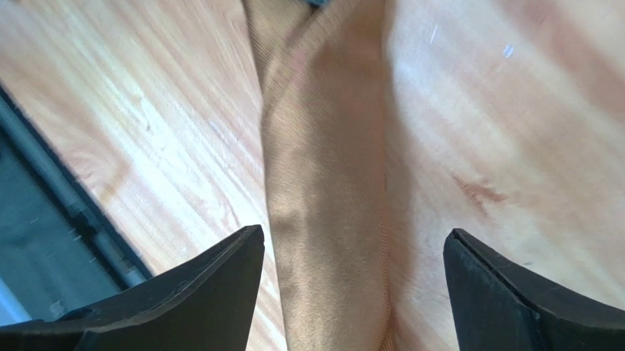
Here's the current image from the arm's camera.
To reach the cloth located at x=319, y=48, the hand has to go left.
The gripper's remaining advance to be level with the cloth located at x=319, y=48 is 6 centimeters.
